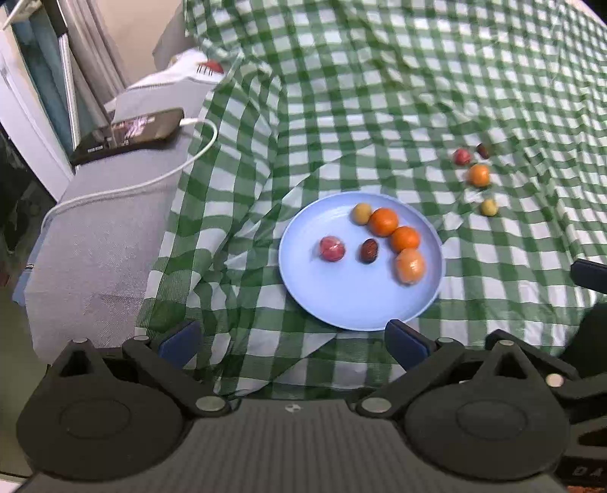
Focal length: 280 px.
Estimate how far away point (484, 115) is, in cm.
47.2
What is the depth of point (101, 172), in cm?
26.0
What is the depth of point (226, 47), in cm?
50.8
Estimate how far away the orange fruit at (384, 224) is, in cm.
35.0
